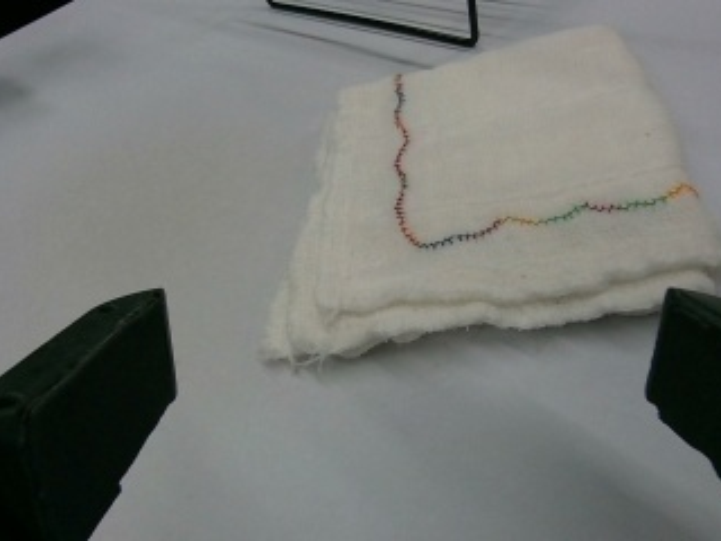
Measured across, the cloth comes to 131 millimetres.
The z-distance from the camera to the cloth is 167 millimetres.
